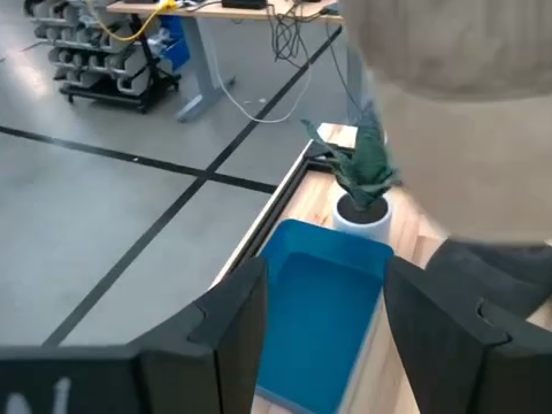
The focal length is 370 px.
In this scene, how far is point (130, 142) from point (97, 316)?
5.073 ft

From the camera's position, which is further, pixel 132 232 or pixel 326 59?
pixel 326 59

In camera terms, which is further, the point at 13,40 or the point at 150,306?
the point at 13,40

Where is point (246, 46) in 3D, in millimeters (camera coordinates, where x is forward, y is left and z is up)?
(4008, 308, 1714)

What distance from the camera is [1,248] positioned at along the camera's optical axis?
2.165 meters

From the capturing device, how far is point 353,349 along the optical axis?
50.2cm

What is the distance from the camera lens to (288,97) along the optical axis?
122.18 inches

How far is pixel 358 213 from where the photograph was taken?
0.590 meters

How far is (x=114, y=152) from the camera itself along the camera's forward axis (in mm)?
2801

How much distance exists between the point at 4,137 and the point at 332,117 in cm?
271.7

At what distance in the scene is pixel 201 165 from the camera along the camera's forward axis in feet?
8.306

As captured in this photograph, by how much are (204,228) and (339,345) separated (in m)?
1.632

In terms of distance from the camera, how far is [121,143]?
2876 millimetres

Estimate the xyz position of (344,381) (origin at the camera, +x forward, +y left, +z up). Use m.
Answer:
(0.469, -0.088, -0.223)

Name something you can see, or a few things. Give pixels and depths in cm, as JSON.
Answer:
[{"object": "blue bin", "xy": [314, 311], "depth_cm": 55.7}]

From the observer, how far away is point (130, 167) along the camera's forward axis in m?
2.613

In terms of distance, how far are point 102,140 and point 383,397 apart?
9.785 feet

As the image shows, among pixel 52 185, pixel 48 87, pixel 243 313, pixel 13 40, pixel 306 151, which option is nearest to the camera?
pixel 243 313
